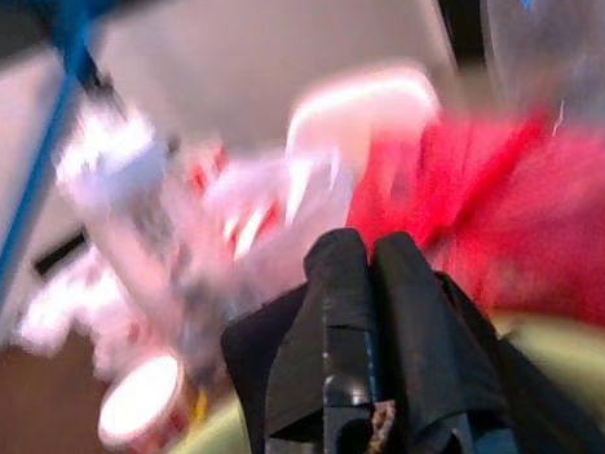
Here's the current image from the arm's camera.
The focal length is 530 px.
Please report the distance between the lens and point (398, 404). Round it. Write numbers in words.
Seven centimetres

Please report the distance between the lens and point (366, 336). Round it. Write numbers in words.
Seven centimetres

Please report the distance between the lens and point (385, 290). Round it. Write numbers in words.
Eight centimetres

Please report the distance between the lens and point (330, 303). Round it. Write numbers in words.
Seven centimetres

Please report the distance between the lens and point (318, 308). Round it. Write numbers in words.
Seven centimetres

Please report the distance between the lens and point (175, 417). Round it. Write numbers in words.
Thirty-five centimetres

